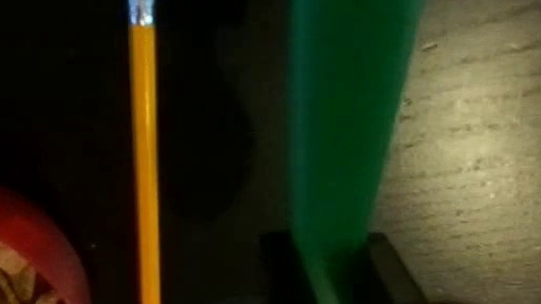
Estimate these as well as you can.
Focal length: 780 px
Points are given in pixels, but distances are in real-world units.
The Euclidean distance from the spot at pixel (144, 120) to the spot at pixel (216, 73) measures 3 cm.
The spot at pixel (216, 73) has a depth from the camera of 26 cm.
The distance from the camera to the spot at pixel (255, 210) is 28 cm.
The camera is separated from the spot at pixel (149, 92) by 26 cm.
